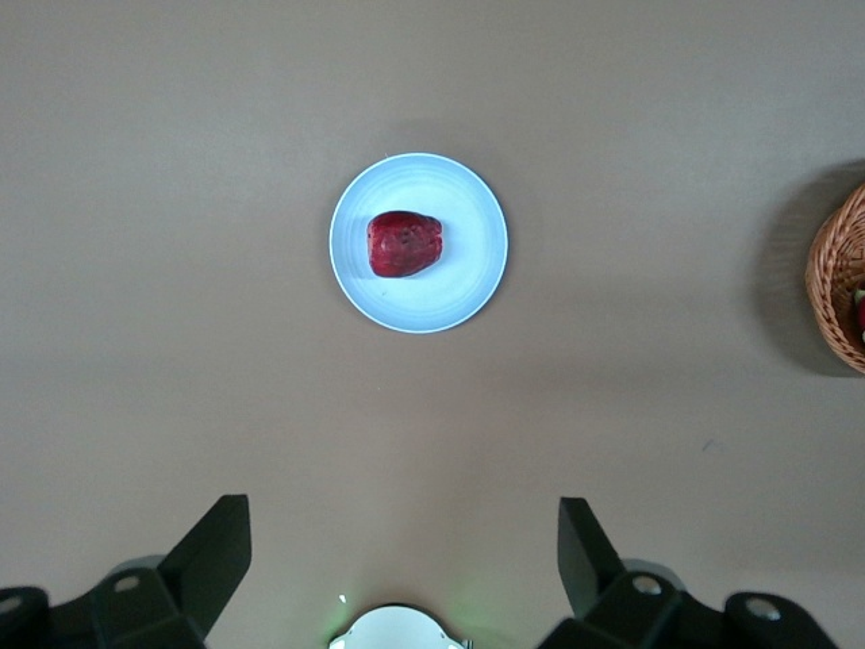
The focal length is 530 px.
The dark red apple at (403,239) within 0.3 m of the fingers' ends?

no

